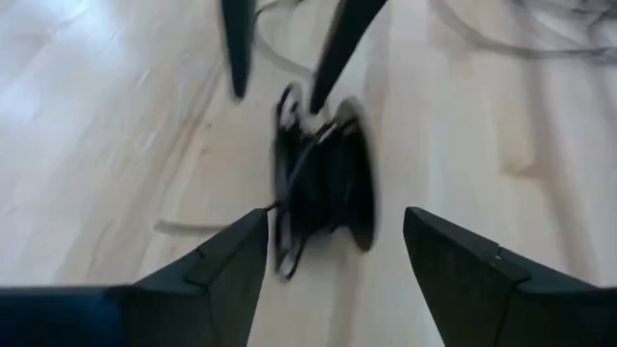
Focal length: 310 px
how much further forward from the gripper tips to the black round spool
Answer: Roughly 1.1 inches.
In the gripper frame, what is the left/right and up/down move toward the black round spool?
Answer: 0.2 inches to the left and 0.6 inches up should do it.
